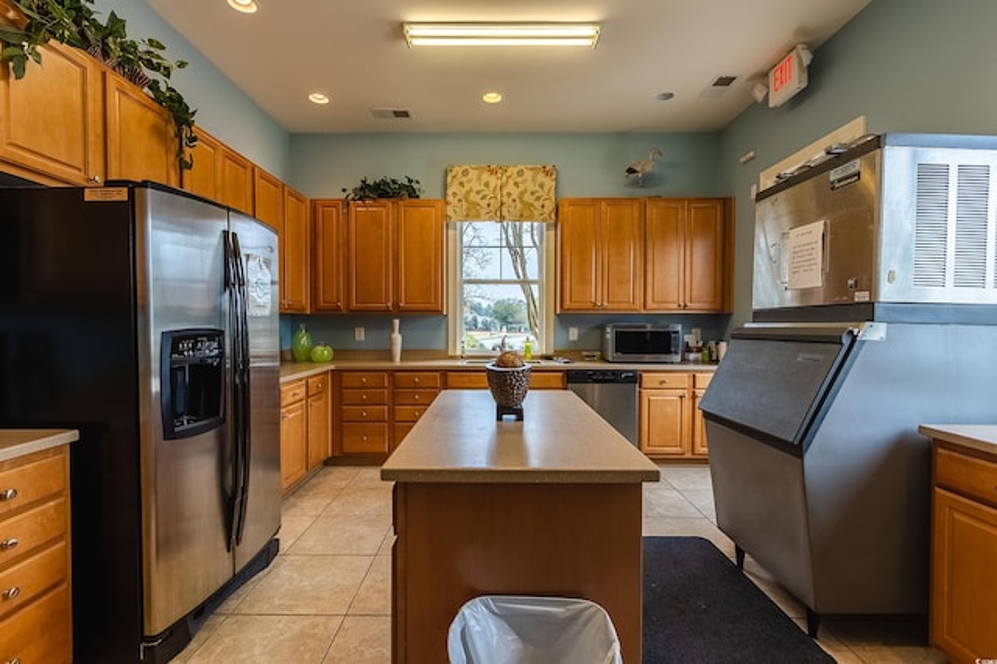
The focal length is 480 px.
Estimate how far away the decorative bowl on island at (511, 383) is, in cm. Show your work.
Opposite edges: (485, 371), (531, 371)
True size ≈ 16.5 cm
Size in pixels = 531 - 485 = 46 px
Distance = focal length × true size / size in pixels = 480 × 16.5 / 46 = 172.2 cm
